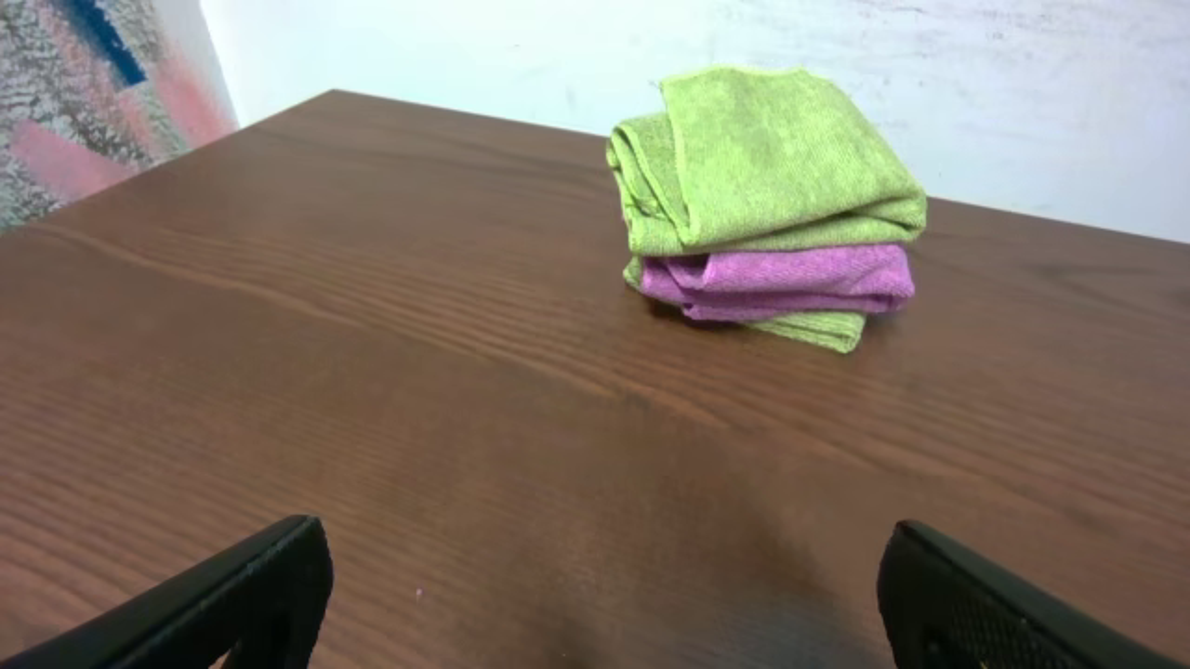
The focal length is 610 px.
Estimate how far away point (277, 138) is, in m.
0.58
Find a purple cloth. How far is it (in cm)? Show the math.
Position in the image: (740, 285)
Edge pixels: (644, 291), (909, 277)
Apparent size = √((909 - 644)² + (291 - 277)²) = 265 px
Real size ≈ 14.8 cm
Depth = focal length · real size / apparent size = 610 · 14.8 / 265 = 34.1 cm
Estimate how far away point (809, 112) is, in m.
0.34
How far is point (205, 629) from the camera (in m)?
0.07
